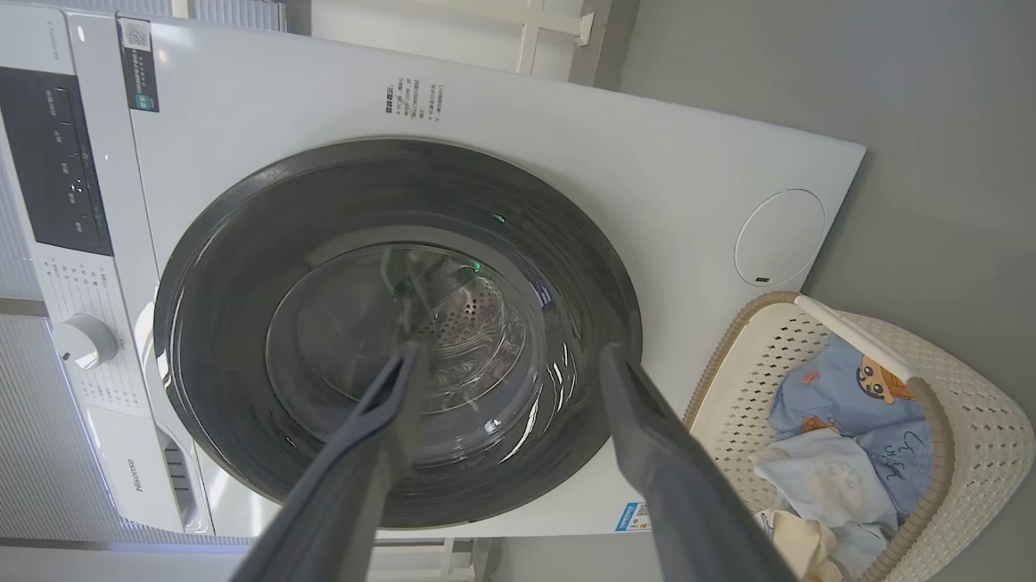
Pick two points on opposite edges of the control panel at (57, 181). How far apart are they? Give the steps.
True span ≈ 14.3 cm
Opposite edges: (33, 70), (73, 249)
Apparent span = sqrt((73 - 33)^2 + (249 - 70)^2) = 183 px
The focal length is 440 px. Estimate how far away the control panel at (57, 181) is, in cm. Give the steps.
Distance from the camera = focal length * true span / apparent span = 440 * 14.3 / 183 = 34.4 cm
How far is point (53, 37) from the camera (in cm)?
29.7
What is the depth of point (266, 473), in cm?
46.3
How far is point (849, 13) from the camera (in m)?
0.479
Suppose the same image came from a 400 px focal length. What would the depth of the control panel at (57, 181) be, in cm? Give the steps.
Distance from the camera = focal length * true span / apparent span = 400 * 14.3 / 183 = 31.3 cm
